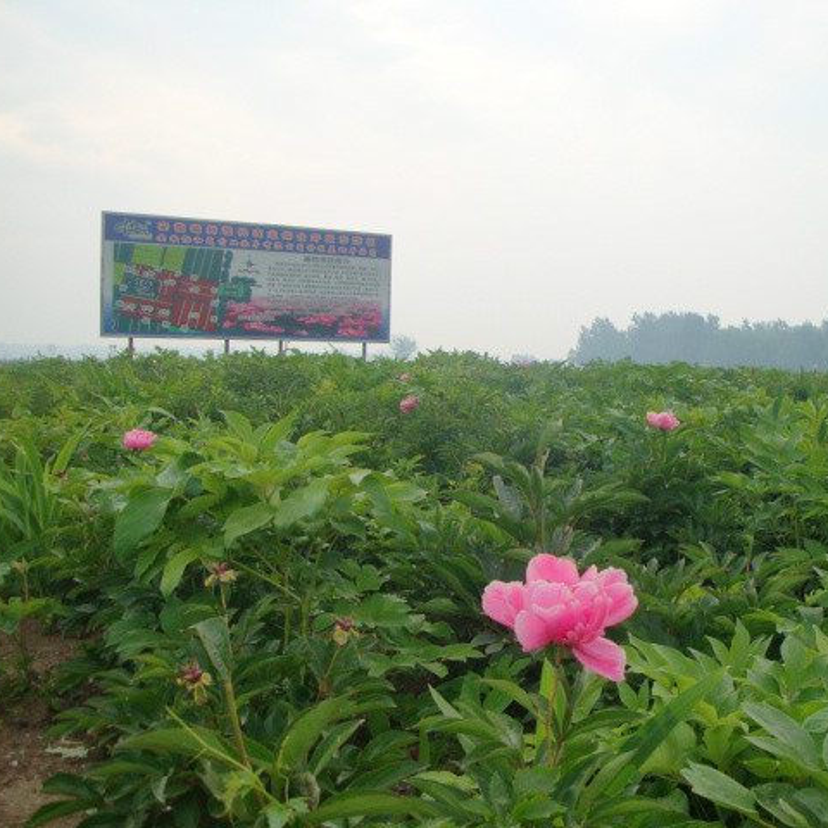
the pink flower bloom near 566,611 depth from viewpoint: 66.7 centimetres
